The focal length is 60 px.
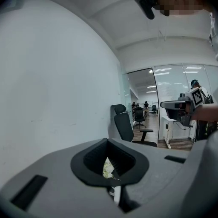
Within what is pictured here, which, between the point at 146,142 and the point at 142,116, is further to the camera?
the point at 142,116

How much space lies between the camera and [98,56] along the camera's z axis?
0.783 meters

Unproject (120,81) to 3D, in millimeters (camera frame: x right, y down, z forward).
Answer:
(298, -695, 1540)

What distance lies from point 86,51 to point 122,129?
1141mm

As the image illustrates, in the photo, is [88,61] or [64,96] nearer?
[64,96]

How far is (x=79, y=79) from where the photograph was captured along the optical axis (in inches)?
20.62

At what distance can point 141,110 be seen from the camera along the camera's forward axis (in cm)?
334.8

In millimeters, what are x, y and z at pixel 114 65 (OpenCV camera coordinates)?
(139, -1022, 1331)

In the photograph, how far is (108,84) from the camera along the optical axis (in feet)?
3.330

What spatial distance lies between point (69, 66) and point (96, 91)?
39.3cm

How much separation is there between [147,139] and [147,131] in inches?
51.23

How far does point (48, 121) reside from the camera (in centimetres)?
30.6

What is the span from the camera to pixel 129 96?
198.5 centimetres

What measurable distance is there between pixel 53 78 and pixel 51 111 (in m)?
0.230

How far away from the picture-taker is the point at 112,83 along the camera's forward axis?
113.3cm

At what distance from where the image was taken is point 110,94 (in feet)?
3.425

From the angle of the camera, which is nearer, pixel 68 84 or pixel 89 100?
pixel 68 84
